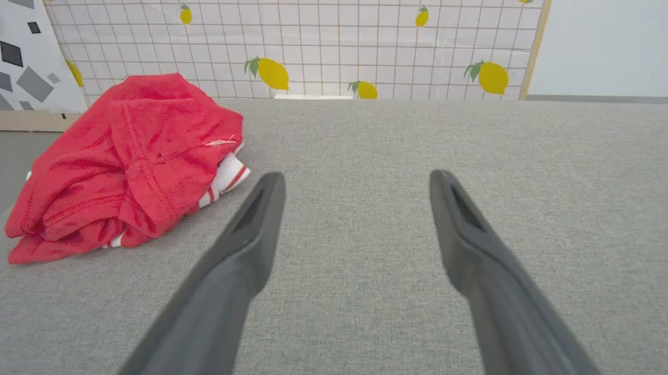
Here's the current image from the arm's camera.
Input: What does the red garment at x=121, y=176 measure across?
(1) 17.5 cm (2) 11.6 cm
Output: (1)
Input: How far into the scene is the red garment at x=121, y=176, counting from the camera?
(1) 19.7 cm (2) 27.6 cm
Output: (2)
